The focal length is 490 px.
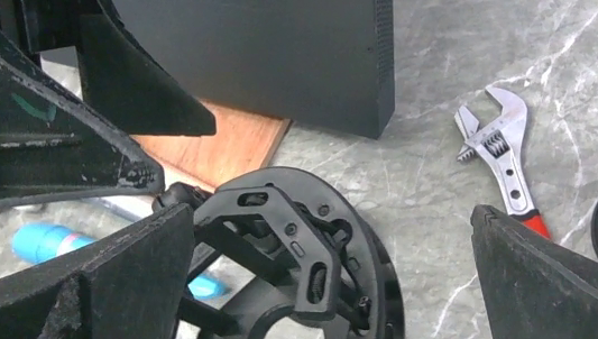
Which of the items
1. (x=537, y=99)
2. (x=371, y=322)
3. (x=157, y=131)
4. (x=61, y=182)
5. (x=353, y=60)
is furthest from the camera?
(x=537, y=99)

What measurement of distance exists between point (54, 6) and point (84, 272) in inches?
8.58

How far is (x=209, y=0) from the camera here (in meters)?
0.42

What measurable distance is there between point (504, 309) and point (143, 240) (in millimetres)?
86

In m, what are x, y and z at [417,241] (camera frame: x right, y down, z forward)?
(0.109, 0.065, 0.436)

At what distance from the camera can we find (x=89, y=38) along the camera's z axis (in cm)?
28.2

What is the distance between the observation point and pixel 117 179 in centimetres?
20.4

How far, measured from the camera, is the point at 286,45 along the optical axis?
16.21 inches

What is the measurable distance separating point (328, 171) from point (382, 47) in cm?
15.0

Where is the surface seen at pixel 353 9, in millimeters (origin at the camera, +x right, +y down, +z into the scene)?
(41, -119, 354)

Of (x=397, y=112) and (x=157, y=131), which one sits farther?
(x=397, y=112)

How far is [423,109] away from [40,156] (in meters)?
0.36

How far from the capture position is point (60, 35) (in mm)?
271

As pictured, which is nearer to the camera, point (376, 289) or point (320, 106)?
point (376, 289)

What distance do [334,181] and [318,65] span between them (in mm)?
123

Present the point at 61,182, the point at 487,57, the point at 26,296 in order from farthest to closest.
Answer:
the point at 487,57 > the point at 61,182 > the point at 26,296

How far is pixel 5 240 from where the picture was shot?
59.3 cm

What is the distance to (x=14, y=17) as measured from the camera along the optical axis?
9.61 inches

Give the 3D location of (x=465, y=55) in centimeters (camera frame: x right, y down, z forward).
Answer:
(16.9, -11.6, 47.7)

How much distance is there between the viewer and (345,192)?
1.556 ft

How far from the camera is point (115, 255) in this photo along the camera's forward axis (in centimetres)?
10.5

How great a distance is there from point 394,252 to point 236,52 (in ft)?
0.76

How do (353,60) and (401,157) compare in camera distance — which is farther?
(401,157)
